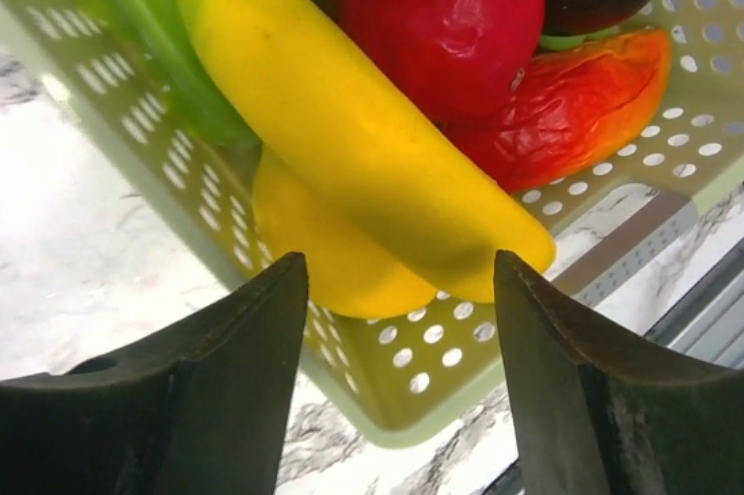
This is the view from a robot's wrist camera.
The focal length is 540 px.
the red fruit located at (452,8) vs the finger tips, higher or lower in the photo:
Higher.
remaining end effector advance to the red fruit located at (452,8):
0.058 m.
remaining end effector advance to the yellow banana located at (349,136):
0.016 m.
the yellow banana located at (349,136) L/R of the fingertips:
Left.
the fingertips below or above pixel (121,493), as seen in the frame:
Above.
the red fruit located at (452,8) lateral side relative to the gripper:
Right.
